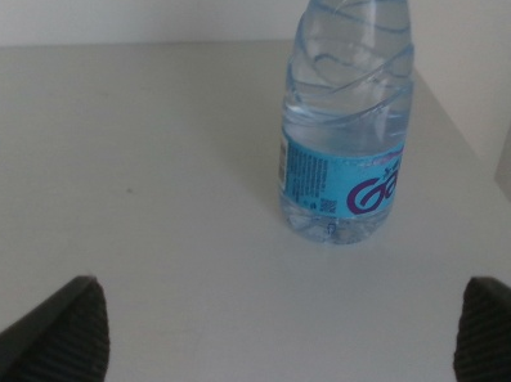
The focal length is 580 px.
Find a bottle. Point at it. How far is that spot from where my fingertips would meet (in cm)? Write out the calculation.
Where the fingertips would meet: at (281, 320), depth ≈ 11.9 cm
Bottle: at (349, 84), depth ≈ 26.3 cm
Forward = object depth − fingertip depth = 26.3 − 11.9 = 14.4 cm
Right of the fingertips ≈ 4.0 cm
Down from the fingertips ≈ -6.8 cm
Total distance = √(forward² + right² + down²) = √(14.4² + 4.0² + (-6.8)²) = 16.4 cm
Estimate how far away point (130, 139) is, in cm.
41.0
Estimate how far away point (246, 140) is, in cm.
41.1
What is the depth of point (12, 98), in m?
0.458
